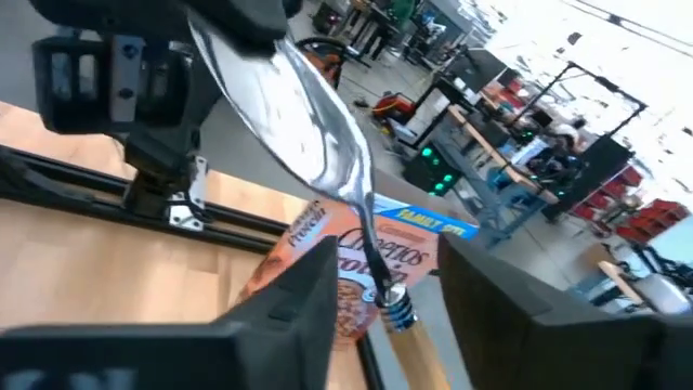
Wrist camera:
Query: How far away does pixel <535, 207> sit from the point where this was shot?
Options: 8.01 m | 3.80 m
Result: 3.80 m
Query: For this image, is the camera closer to pixel <53, 321> or not, when compared with pixel <374, 51>?
Options: No | Yes
Result: Yes
Query: Can you tell how far pixel <499, 109> is from the camera?
Options: 1.97 m | 8.37 m | 4.06 m
Result: 4.06 m
Query: between pixel <496, 338> and pixel <653, 47> which is further from camera
Options: pixel <496, 338> | pixel <653, 47>
Result: pixel <653, 47>
Query: Pixel <413, 156> is how far from the camera?
Options: 4.63 m | 7.90 m | 2.71 m
Result: 4.63 m
